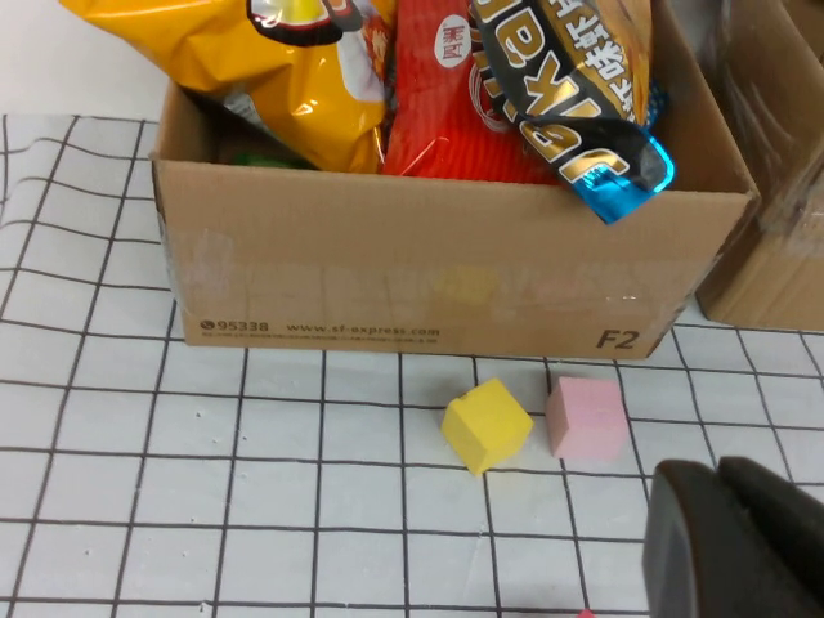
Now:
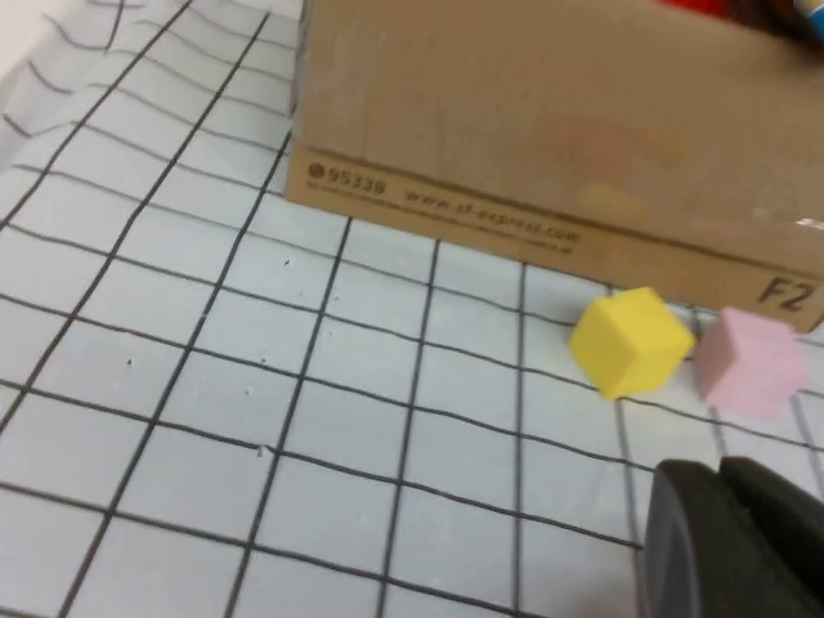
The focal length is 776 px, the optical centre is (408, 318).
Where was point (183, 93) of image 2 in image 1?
[79, 250]
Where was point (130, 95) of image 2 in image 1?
[34, 272]
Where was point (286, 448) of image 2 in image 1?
[221, 598]
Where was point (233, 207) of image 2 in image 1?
[144, 369]
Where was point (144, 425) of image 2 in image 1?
[110, 607]
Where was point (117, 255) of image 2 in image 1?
[57, 449]
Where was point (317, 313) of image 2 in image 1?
[230, 459]
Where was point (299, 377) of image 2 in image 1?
[223, 528]
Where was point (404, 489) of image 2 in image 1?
[317, 610]
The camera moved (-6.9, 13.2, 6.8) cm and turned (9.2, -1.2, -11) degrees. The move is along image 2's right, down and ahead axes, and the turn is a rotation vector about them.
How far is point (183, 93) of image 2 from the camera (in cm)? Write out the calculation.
Same point in image 1: (79, 250)
Lens distortion: small
With the camera's turn undone = (79, 250) rotated by (-9.2, 1.2, 11) degrees = (107, 315)
Parallax in y = 315 − 93 = 222 px
Pixels from centre = 315 − 318 = -3 px
Depth = (focal length × move down − pixels from centre × move ahead) ÷ parallax = (776 × 13.2 − (-3) × 6.8) ÷ 222 = (10243.2 − (-20.4)) ÷ 222 = 10263.6 ÷ 222 = 46.2 cm
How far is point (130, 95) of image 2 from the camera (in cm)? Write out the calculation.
Same point in image 1: (34, 272)
Lens distortion: small
With the camera's turn undone = (34, 272) rotated by (-9.2, 1.2, 11) degrees = (59, 328)
Parallax in y = 328 − 95 = 233 px
Pixels from centre = 328 − 318 = 10 px
Depth = (focal length × move down − pixels from centre × move ahead) ÷ parallax = (776 × 13.2 − 10 × 6.8) ÷ 233 = (10243.2 − 68) ÷ 233 = 10175.2 ÷ 233 = 43.7 cm
